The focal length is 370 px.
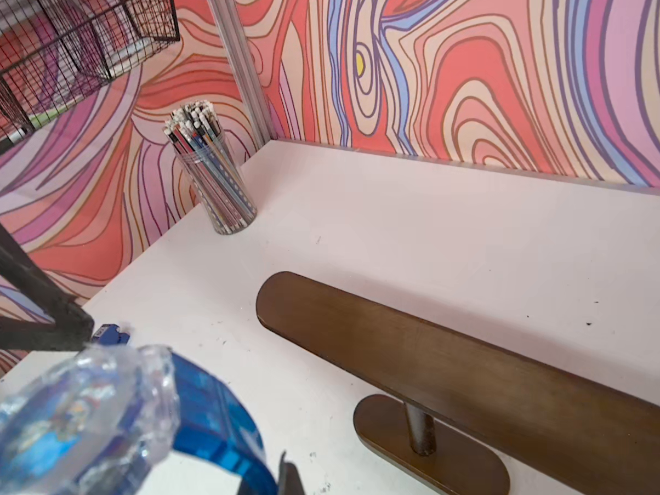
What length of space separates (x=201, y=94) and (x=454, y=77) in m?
0.47

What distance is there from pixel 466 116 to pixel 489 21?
11.8 cm

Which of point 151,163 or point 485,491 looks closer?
point 485,491

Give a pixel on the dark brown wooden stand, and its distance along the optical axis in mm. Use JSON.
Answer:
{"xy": [484, 390], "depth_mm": 203}

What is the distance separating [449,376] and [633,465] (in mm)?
76

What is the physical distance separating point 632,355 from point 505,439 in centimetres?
24.4

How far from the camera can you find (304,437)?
1.167ft

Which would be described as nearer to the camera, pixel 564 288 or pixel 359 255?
pixel 564 288

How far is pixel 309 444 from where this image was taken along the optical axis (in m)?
0.35

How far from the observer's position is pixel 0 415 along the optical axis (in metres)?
0.06

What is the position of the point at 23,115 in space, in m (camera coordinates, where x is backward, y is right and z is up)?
(-0.406, -0.372, 0.150)

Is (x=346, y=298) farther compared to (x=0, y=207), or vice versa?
(x=0, y=207)

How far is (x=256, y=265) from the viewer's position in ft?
1.82

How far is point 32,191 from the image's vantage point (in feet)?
1.76

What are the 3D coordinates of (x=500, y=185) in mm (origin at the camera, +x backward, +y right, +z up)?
(-557, 228, 77)

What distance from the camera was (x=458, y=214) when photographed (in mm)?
536

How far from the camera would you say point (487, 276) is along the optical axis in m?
0.45

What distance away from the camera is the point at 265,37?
0.73m
